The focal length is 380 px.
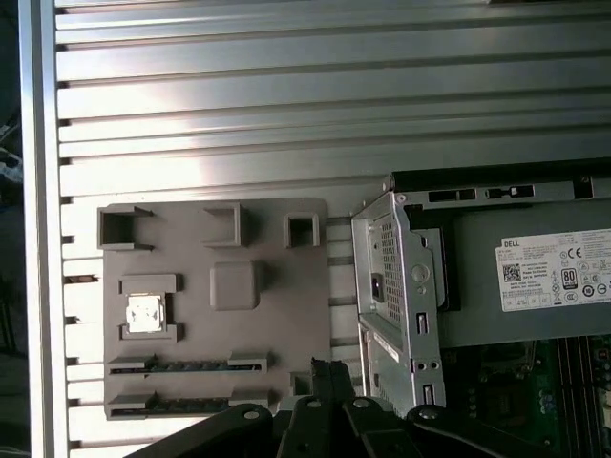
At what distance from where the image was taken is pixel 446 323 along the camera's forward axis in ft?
0.707

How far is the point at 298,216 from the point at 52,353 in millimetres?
278

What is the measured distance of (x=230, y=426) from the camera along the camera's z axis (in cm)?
9.7

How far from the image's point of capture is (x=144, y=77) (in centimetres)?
38.5

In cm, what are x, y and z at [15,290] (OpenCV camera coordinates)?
(-91.2, 17.7, 117.4)

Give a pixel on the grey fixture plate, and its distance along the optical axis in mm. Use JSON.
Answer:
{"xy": [268, 334], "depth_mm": 365}

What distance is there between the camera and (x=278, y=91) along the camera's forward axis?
38.6cm

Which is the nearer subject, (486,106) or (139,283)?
(139,283)

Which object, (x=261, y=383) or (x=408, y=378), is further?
(x=261, y=383)

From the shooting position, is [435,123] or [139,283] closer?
[139,283]

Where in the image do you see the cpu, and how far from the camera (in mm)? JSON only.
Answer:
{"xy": [146, 313], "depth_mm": 350}

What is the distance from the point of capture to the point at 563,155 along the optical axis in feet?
1.267

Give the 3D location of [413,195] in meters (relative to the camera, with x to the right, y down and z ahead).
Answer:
(0.060, -0.022, 0.211)

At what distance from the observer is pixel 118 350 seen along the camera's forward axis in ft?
1.184

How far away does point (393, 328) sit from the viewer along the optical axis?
0.930ft

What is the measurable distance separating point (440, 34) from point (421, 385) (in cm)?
35.7

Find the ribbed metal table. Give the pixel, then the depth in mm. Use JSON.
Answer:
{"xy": [287, 95], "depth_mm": 386}

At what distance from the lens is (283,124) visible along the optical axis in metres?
0.384

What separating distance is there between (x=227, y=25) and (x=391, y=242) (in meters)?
0.288

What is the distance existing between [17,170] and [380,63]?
1.269m
